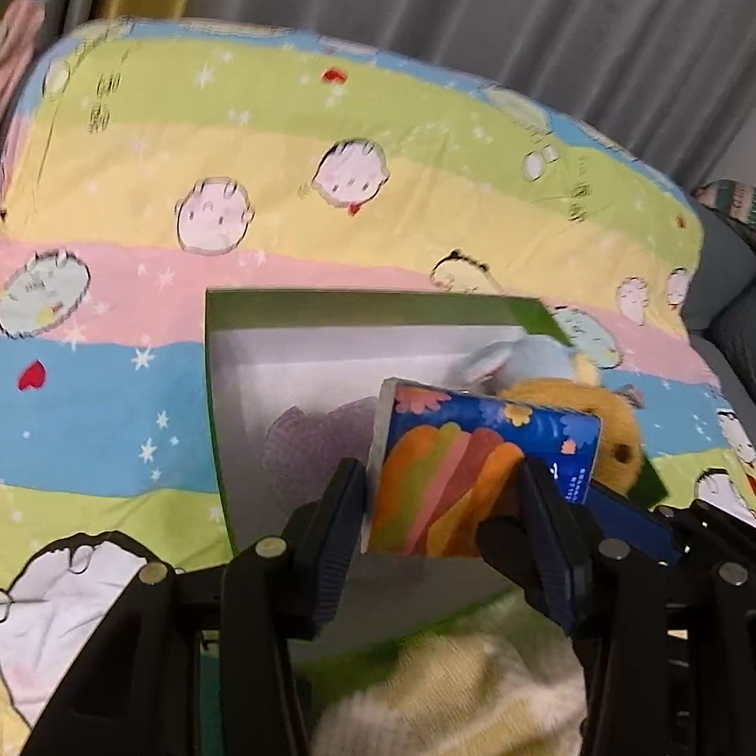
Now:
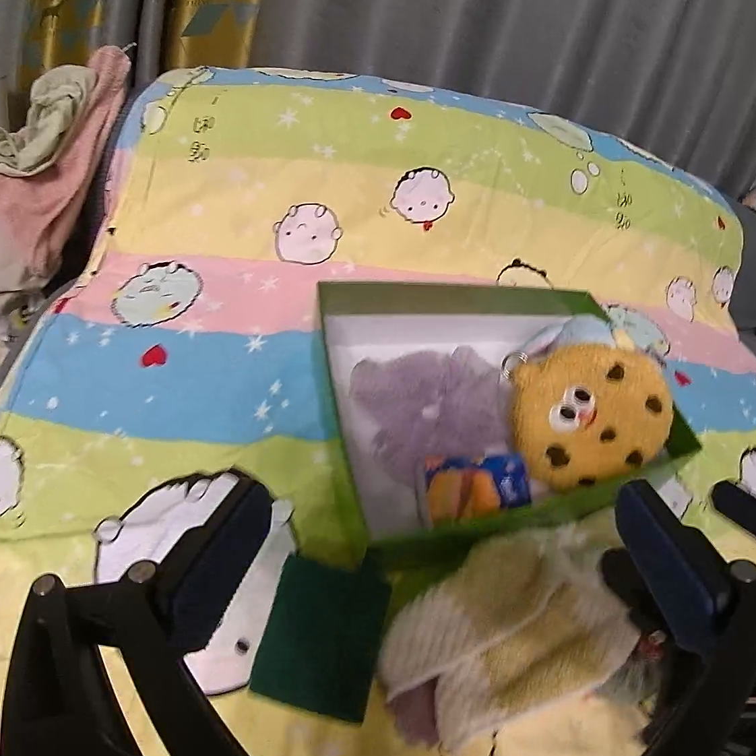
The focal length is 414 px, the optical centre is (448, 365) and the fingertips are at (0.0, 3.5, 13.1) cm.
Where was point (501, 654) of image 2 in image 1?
out of view
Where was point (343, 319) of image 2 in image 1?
[235, 335]
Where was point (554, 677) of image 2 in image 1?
out of view
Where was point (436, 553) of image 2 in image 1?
[363, 649]
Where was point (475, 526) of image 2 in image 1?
[404, 621]
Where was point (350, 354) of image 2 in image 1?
[245, 377]
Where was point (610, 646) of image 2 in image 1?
[570, 746]
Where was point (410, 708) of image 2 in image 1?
out of view
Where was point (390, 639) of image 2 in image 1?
[319, 749]
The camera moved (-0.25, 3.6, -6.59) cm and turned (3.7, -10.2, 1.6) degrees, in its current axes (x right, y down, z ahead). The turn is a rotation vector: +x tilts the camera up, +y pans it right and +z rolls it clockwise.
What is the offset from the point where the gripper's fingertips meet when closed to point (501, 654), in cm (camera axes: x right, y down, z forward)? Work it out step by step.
In image 1: out of view, so can't triangulate
Estimated depth ≈ 17.2 cm
Right of the camera ≈ 2.7 cm
Down from the camera ≈ 14.7 cm
From the fingertips = (right, down, depth) − fingertips = (2.7, 14.7, 17.2) − (0.0, 3.5, 13.1) = (2.7, 11.2, 4.1) cm
Would the fingertips close on that exact spot? no
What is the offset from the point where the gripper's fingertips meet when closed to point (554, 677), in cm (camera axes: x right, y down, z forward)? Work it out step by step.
In image 1: out of view, so can't triangulate
Estimated depth ≈ 15.0 cm
Right of the camera ≈ 5.0 cm
Down from the camera ≈ 14.8 cm
From the fingertips = (right, down, depth) − fingertips = (5.0, 14.8, 15.0) − (0.0, 3.5, 13.1) = (5.0, 11.3, 1.9) cm
Would the fingertips close on that exact spot? no
